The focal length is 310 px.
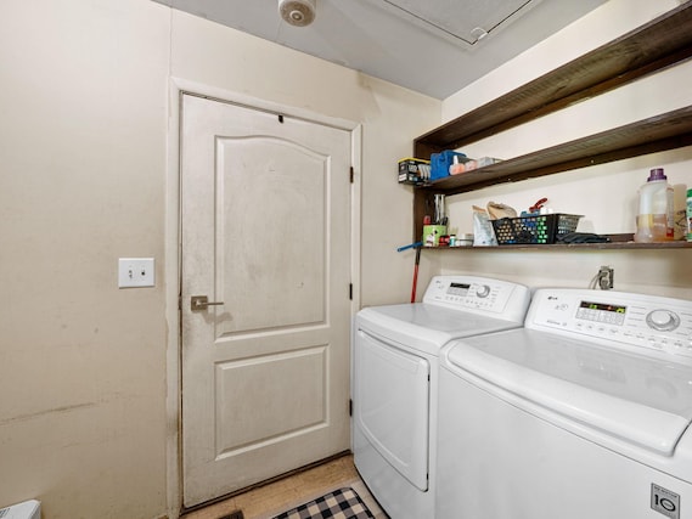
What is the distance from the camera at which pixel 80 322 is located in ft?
4.44

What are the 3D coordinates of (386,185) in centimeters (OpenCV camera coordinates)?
(27, -48, 203)

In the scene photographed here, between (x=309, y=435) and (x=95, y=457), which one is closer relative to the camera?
(x=95, y=457)

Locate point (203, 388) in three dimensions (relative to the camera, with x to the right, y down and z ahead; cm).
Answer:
(-68, 62, 156)

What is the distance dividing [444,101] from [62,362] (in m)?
2.57

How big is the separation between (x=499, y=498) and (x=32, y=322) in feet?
5.76

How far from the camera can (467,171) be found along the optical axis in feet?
5.57

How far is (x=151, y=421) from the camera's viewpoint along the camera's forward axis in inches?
57.8

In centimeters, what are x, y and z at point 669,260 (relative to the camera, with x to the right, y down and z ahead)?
(128, 0, 117)

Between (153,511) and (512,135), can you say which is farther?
(512,135)

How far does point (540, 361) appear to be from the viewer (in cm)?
93

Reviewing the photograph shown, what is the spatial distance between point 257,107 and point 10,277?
1.24 meters

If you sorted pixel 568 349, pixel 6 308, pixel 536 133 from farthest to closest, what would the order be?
pixel 536 133 → pixel 6 308 → pixel 568 349

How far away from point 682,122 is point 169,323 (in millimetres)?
2142

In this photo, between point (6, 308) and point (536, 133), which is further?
point (536, 133)

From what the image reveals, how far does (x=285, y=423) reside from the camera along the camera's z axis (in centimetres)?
175

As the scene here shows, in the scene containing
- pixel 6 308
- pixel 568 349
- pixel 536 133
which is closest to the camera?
pixel 568 349

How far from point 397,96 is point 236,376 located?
193 cm

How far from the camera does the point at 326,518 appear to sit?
147cm

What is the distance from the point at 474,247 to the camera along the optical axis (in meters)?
1.69

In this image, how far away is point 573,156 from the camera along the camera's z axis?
1.42 metres

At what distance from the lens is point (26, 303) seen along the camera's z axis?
1.28 m

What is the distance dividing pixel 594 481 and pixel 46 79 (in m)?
2.18
